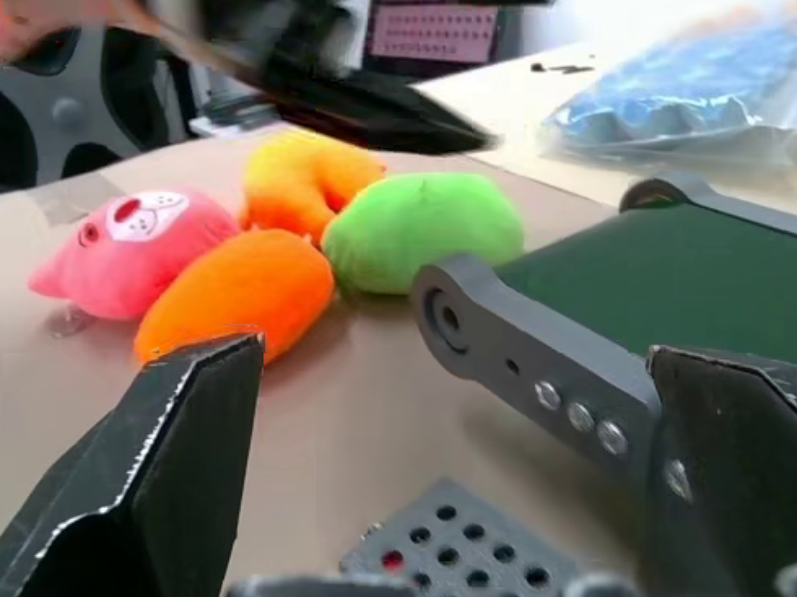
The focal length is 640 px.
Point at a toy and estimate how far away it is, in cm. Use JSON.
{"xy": [135, 244], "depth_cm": 32.2}
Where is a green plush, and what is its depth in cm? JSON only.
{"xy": [407, 222], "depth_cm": 32.0}
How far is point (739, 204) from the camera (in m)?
0.23
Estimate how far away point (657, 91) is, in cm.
42.7
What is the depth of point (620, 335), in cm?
18.1
